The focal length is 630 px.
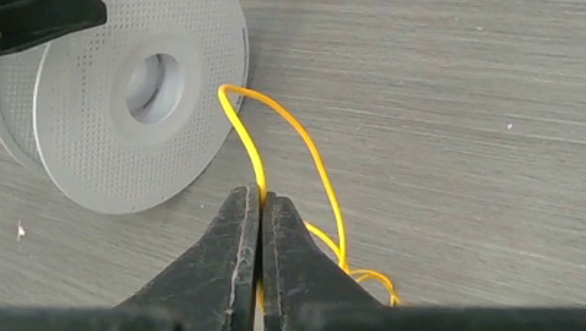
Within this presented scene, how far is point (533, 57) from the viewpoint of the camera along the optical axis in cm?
46.6

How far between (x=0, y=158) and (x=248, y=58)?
310 mm

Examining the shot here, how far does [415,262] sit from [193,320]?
376mm

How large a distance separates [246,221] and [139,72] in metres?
0.359

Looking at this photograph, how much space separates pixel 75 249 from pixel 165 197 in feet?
0.370

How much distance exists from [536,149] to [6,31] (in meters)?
0.344

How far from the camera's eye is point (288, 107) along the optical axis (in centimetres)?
53.8

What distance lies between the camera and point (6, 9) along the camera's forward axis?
12.18 inches

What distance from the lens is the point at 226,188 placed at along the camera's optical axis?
521mm

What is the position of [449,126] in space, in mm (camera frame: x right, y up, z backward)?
(116, 29, -469)

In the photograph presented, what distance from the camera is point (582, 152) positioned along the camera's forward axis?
424 millimetres

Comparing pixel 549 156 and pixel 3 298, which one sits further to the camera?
pixel 3 298

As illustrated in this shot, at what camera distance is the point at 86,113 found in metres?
0.412

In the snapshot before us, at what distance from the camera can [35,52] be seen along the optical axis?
391mm

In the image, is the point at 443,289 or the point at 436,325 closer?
the point at 436,325

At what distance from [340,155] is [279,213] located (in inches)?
14.57

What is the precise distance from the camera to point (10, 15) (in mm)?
314

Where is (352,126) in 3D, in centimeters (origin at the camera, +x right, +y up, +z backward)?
(4.7, 3.2, -50.1)

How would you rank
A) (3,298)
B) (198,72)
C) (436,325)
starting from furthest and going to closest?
(3,298) → (198,72) → (436,325)

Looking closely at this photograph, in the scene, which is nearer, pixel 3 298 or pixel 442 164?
pixel 442 164

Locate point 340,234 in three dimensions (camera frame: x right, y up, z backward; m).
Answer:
(0.034, -0.050, -0.461)

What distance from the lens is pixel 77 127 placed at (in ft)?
1.348

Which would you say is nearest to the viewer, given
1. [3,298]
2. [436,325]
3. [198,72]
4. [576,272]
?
[436,325]
